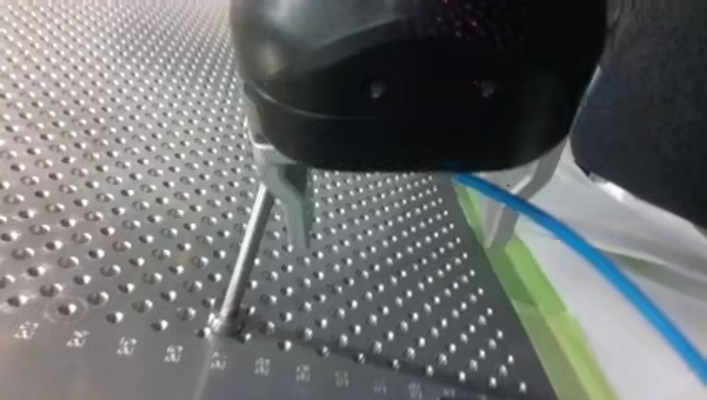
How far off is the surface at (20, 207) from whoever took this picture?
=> Roughly 0.268 metres.
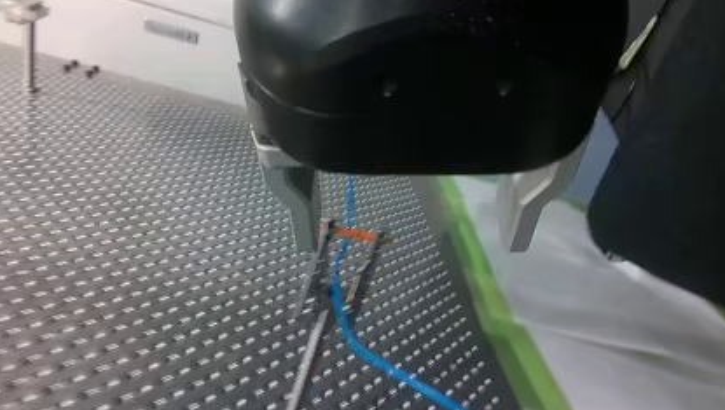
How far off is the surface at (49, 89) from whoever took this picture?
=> Roughly 0.698 metres.
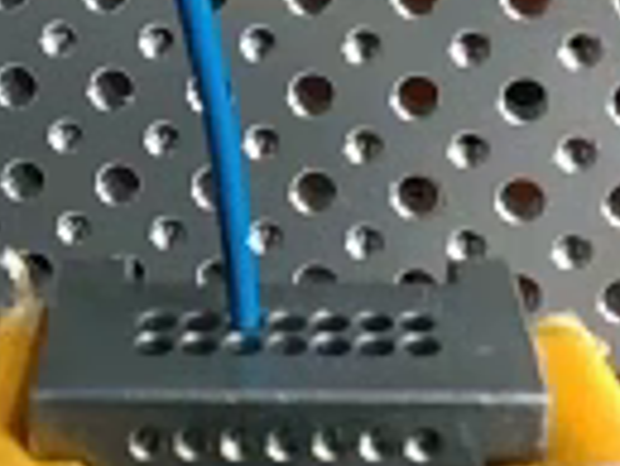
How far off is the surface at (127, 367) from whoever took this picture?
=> Roughly 0.114 metres.
